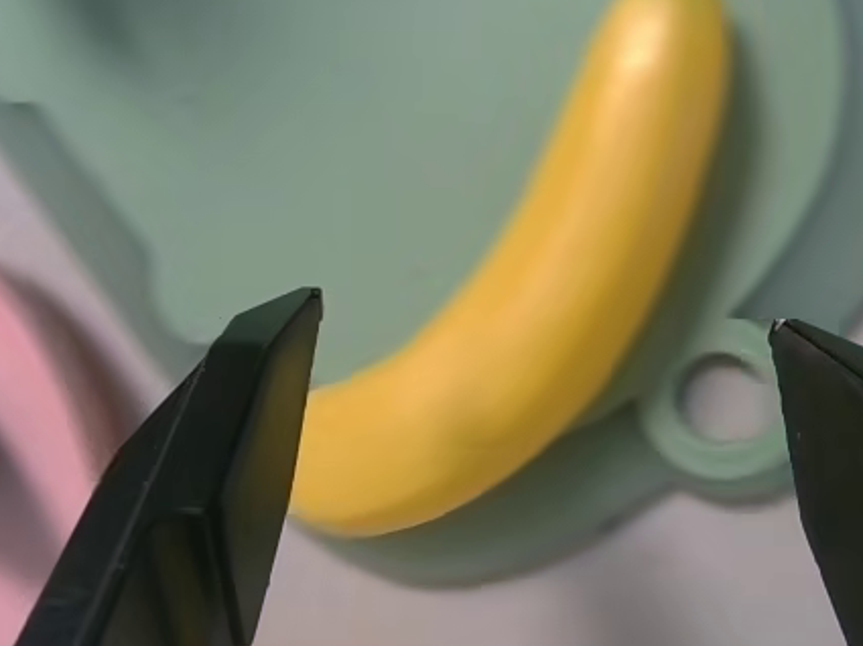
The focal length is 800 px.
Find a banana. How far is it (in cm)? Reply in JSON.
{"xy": [407, 439], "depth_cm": 15.9}
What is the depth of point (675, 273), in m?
0.17
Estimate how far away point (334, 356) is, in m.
0.20
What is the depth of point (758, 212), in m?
0.17
